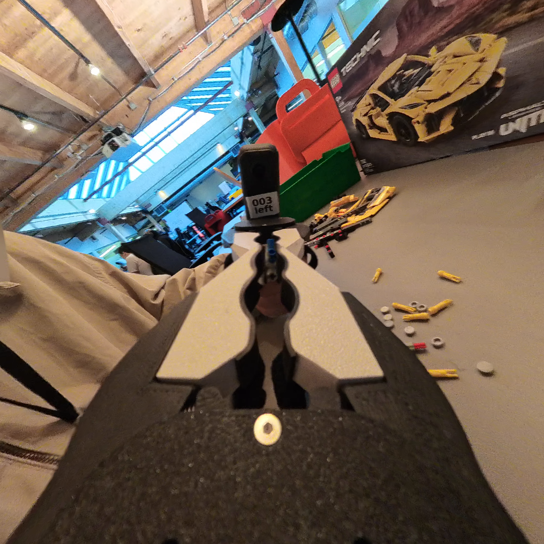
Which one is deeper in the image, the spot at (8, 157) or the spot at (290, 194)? The spot at (8, 157).
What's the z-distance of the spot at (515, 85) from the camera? About 29.5 centimetres.
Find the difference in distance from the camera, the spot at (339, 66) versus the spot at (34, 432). About 28.1 centimetres.
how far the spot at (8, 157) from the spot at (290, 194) About 483.7 centimetres.
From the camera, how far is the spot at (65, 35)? About 276.0 centimetres.
